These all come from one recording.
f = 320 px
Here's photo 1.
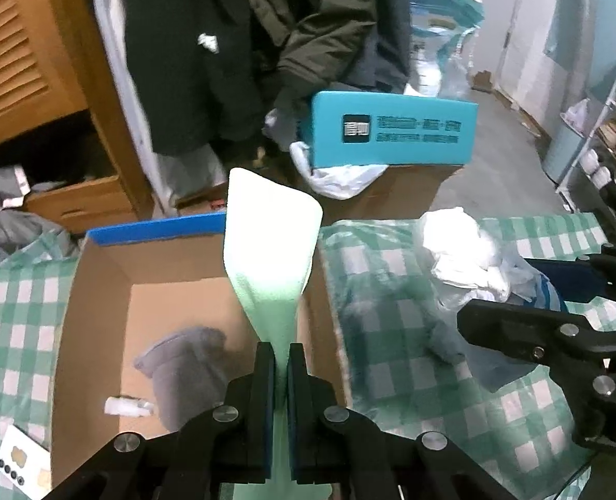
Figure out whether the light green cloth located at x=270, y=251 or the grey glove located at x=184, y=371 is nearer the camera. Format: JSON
{"value": "light green cloth"}
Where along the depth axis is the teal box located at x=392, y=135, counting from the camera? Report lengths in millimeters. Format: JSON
{"value_mm": 527}
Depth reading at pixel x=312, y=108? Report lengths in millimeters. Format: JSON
{"value_mm": 484}
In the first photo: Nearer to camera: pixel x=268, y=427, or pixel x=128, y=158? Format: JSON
{"value": "pixel x=268, y=427"}
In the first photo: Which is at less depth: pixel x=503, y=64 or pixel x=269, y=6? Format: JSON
{"value": "pixel x=269, y=6"}
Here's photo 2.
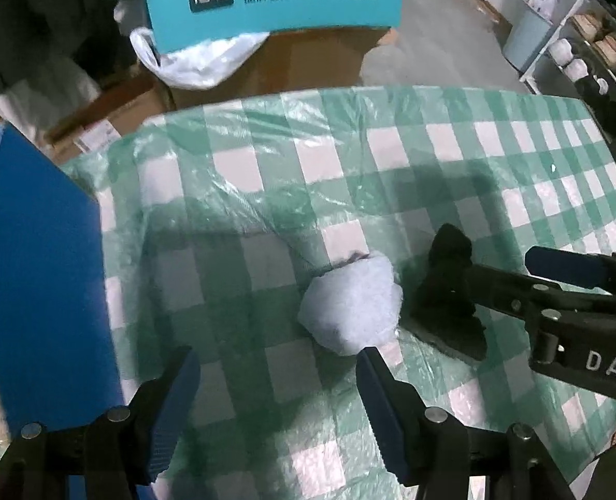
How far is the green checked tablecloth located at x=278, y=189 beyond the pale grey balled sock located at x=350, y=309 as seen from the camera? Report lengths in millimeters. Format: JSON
{"value_mm": 52}
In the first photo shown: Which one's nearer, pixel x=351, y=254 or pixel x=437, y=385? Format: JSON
{"value": "pixel x=437, y=385"}
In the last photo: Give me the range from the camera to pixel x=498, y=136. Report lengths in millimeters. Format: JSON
{"value_mm": 260}
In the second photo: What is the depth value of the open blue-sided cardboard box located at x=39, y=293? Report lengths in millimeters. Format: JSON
{"value_mm": 103}
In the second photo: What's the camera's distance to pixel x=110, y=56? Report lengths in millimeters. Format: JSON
{"value_mm": 513}
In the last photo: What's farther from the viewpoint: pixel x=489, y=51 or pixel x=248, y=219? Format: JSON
{"value": "pixel x=489, y=51"}
